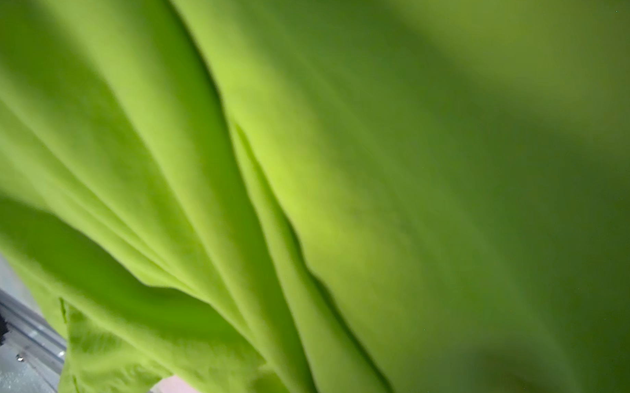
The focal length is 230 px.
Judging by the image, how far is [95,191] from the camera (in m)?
0.077

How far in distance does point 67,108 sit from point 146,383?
0.140m

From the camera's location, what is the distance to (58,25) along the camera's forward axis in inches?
2.62

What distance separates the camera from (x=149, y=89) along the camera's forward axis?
6.3 centimetres

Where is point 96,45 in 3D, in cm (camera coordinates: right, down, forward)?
(-5.6, -3.6, 6.4)

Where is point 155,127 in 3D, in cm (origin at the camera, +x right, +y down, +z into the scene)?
(-4.3, -1.7, 6.5)

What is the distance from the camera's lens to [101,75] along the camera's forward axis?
0.225 ft

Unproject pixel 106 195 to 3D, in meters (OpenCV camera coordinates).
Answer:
(-0.066, 0.000, 0.076)

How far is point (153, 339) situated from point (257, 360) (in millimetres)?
45

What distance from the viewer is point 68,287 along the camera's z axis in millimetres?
102

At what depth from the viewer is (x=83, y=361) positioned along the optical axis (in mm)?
136

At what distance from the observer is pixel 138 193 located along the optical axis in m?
0.076

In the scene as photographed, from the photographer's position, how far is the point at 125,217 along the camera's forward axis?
0.255ft

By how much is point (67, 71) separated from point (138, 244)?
5.2 centimetres

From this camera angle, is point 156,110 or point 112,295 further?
point 112,295

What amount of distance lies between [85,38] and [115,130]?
0.022 meters

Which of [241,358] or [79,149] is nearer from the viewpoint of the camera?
[79,149]

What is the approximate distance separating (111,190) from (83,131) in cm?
1.8

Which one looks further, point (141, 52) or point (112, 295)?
point (112, 295)

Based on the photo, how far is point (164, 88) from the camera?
0.062 m
